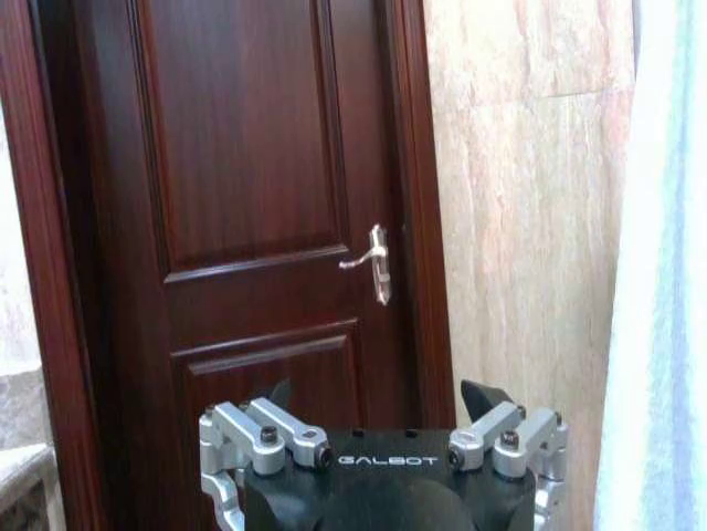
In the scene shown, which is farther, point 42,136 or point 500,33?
point 500,33

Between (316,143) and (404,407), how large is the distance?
523 millimetres

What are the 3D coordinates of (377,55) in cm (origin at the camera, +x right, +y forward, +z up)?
(4.4, 85.6, 37.9)

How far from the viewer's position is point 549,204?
0.814m

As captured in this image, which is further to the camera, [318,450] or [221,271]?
[221,271]

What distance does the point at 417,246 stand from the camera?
77.5 centimetres

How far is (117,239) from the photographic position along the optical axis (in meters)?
0.805

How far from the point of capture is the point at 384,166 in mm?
866

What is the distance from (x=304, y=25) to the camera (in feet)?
2.753

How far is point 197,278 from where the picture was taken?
0.828 metres

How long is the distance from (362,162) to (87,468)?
755mm

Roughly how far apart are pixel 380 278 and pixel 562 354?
44.3 centimetres

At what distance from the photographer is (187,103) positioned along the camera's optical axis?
816 mm

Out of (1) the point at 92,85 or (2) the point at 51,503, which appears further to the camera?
(1) the point at 92,85

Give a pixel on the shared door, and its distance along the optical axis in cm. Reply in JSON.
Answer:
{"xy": [266, 222], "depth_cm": 84.5}

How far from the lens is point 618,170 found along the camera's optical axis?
32.51 inches

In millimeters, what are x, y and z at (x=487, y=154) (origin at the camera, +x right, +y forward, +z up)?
(287, 797, 189)

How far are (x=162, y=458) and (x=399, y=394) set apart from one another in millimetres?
569
